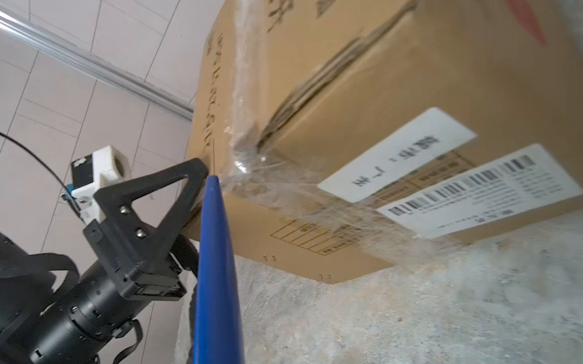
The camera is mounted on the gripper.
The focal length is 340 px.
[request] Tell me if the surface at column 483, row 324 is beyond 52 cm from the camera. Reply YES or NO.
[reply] NO
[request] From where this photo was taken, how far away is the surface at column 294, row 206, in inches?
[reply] 8.7 in from the camera.
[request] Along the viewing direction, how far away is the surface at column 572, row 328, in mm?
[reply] Around 216 mm.
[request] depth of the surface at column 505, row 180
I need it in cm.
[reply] Somewhere near 20.6 cm.
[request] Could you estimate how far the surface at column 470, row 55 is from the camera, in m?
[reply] Its depth is about 0.146 m.
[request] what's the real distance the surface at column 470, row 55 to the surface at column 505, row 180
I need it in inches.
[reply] It's about 3.4 in.
